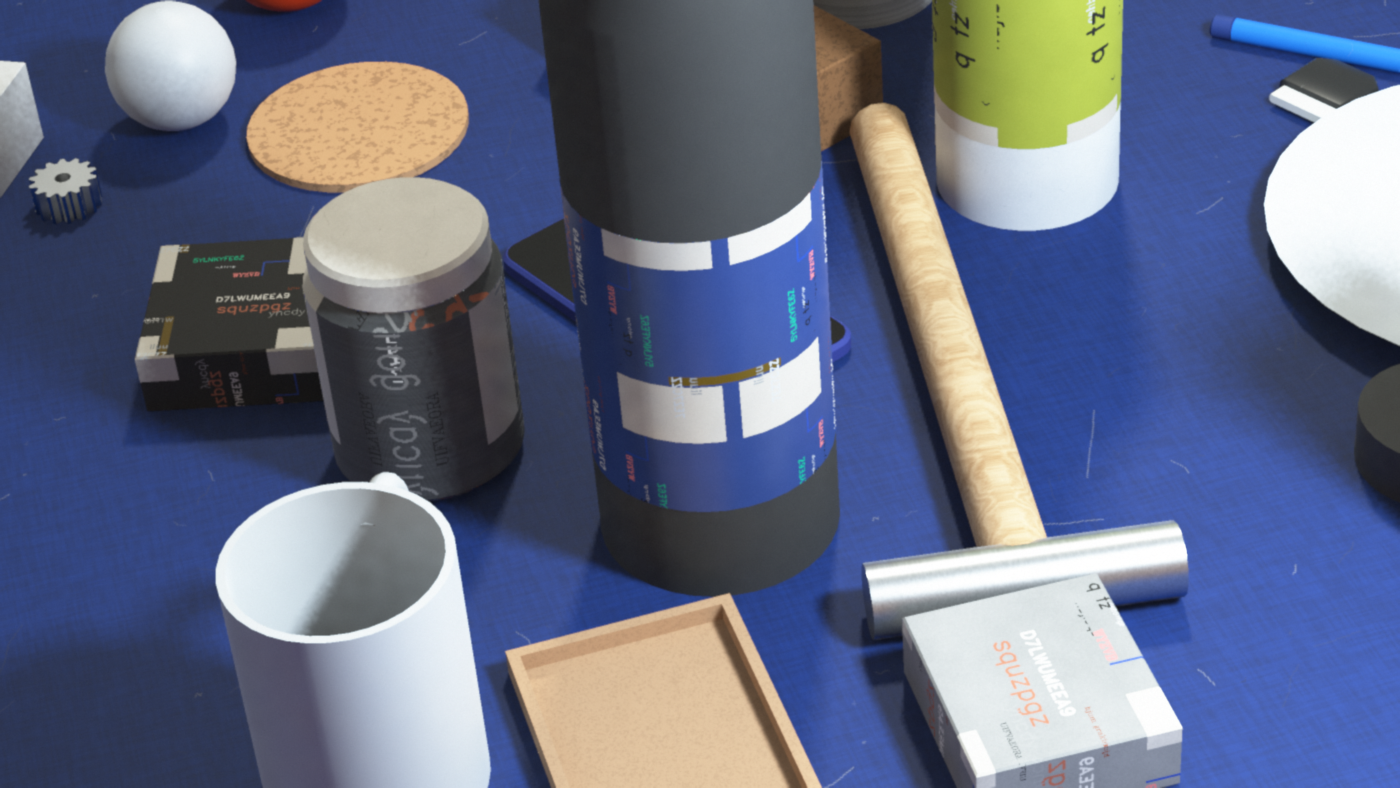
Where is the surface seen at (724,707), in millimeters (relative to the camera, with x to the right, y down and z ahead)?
(8, 106, 1014)

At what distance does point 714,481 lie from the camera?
1.03 metres

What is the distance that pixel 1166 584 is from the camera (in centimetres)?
103.0

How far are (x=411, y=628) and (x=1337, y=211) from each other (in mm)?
467

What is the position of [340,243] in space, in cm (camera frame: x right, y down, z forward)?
(-12.9, -5.4, 106.8)

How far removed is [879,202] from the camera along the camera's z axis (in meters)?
1.21

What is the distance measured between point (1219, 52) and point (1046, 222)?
0.15 m

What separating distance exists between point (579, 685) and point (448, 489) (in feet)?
0.37

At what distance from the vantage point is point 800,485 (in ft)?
3.43

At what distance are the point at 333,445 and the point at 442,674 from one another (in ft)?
0.65

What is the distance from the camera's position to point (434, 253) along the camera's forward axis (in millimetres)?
1059

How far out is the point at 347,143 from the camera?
1301 mm

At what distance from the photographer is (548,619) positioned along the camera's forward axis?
3.475ft

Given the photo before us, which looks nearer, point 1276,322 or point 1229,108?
point 1276,322

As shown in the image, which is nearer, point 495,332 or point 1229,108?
point 495,332

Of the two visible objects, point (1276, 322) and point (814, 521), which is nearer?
point (814, 521)

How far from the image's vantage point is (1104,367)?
114.9 cm
